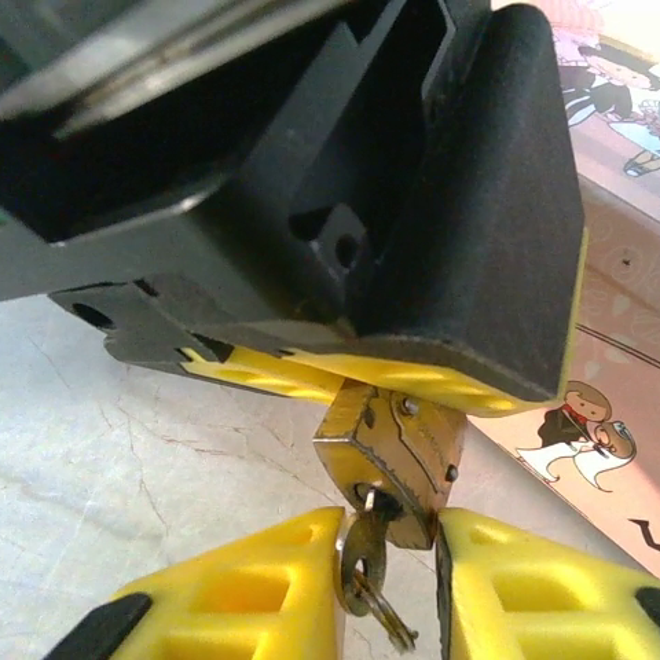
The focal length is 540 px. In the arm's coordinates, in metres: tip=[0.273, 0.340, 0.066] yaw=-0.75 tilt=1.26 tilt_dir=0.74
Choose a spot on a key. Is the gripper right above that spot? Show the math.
Key: pixel (359, 557)
Spot straight below the gripper: (391, 535)
Gap right in the picture ~ -0.007 m
Gap up in the picture ~ -0.008 m
Picture right, in the arm's axes = (cos(yaw), sin(yaw)) = (cos(-0.75), sin(-0.75)) = (0.732, -0.682)
Picture up, in the arm's axes = (-sin(yaw), cos(yaw)) = (0.682, 0.732)
Move = gap right * picture right + gap up * picture up = -0.007 * (0.732, -0.682) + (-0.008) * (0.682, 0.732) = (-0.011, -0.001) m
Target = tip + move = (0.273, 0.340) + (-0.011, -0.001) = (0.262, 0.339) m
Distance to move = sqrt((-0.011)**2 + (-0.001)**2) = 0.011 m
Lined up (within 0.02 m)? 0.011 < 0.02, so yes
